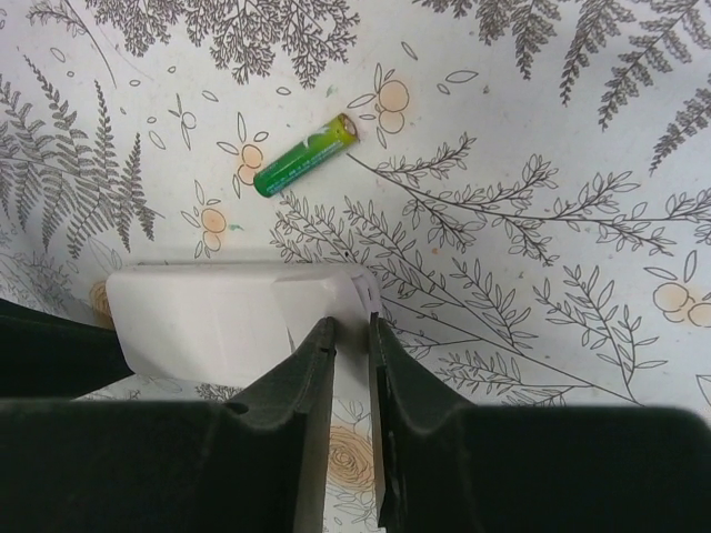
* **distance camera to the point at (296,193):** 167 mm.
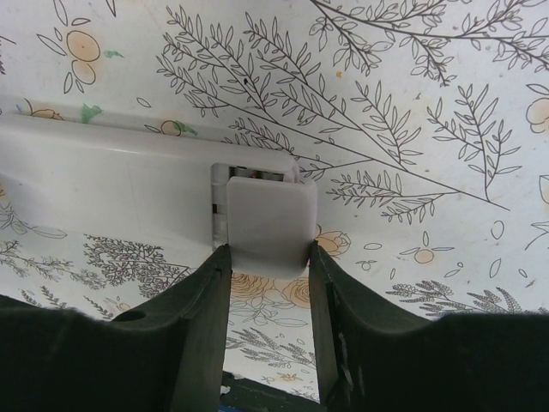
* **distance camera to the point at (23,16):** 123 mm.
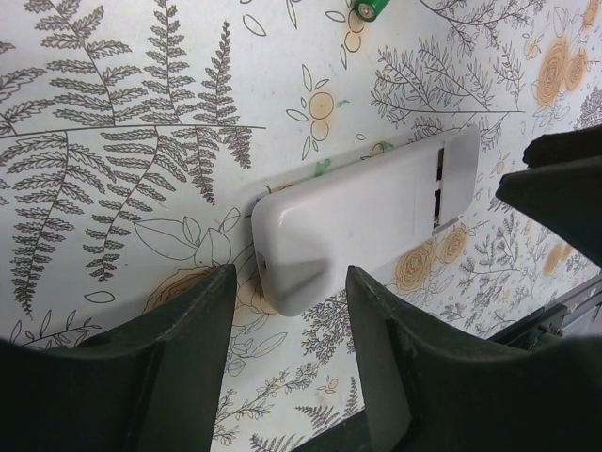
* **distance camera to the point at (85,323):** 123 mm.
